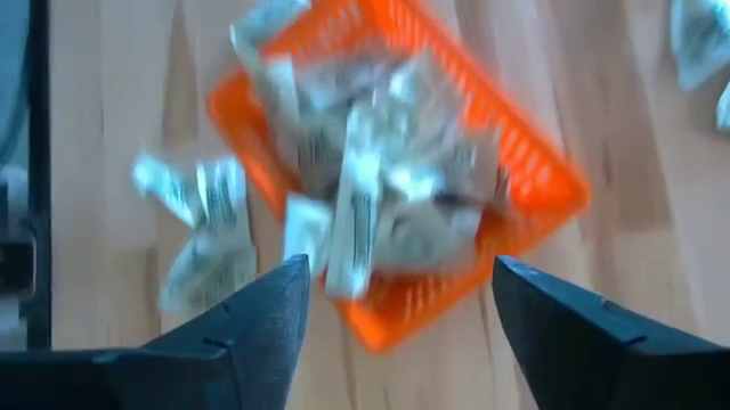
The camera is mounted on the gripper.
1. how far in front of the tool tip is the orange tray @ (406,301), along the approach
Roughly 59 mm
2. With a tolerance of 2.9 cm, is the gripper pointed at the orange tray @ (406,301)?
Nope
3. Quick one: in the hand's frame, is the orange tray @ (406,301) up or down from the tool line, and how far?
Down: 52 mm
